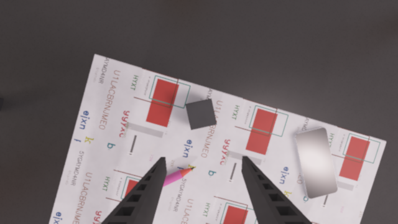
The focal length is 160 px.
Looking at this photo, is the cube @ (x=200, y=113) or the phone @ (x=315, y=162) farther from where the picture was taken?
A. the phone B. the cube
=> A. the phone
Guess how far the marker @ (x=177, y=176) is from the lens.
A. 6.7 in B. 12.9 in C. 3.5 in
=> B. 12.9 in
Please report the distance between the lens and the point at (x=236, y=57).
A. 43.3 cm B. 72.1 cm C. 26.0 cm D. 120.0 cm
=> D. 120.0 cm
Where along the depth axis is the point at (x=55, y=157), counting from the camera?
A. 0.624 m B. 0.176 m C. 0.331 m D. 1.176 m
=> D. 1.176 m
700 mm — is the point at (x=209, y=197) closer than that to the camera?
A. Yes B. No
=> A. Yes
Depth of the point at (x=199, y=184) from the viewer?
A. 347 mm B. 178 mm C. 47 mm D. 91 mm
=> A. 347 mm
